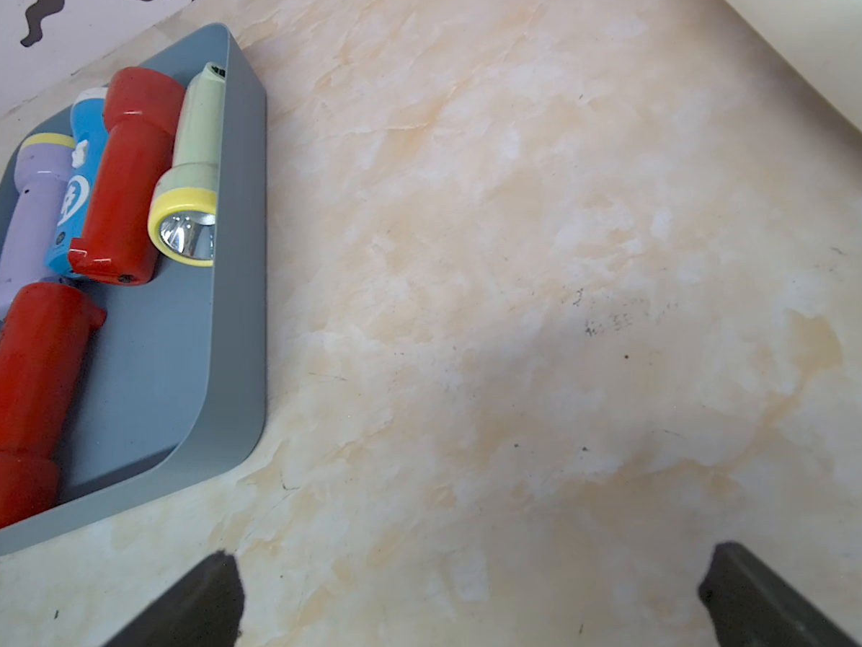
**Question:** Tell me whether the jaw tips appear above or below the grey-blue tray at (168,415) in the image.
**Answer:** Below

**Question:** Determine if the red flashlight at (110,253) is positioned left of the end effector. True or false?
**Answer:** True

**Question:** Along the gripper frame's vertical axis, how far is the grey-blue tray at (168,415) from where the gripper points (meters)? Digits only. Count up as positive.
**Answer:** -0.068

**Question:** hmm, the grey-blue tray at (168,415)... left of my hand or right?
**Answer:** left

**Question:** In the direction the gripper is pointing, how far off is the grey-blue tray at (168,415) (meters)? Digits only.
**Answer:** 0.133

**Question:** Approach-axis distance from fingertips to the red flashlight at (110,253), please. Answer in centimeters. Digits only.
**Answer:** 18.8

